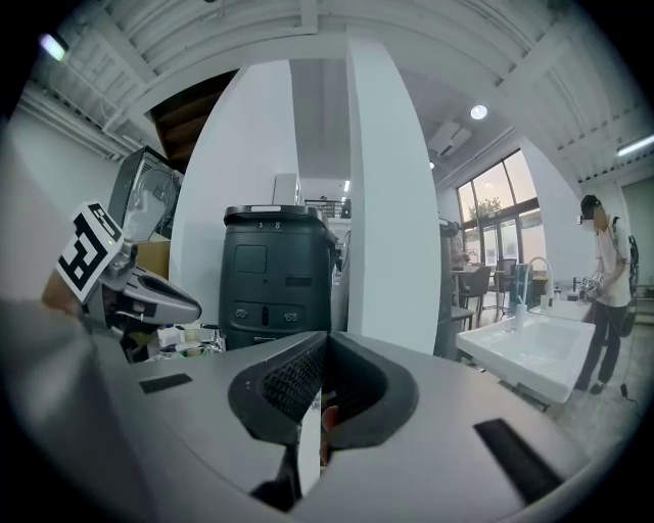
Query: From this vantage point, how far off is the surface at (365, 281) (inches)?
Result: 13.4 inches
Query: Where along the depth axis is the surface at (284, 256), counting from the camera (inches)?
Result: 26.2 inches
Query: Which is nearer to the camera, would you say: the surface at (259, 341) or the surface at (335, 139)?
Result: The surface at (259, 341)
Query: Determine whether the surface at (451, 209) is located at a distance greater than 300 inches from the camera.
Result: Nope
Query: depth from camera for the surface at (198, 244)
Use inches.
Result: 26.7 inches
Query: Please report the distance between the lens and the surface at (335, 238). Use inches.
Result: 33.7 inches
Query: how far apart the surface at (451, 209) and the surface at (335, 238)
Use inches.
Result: 233.4 inches
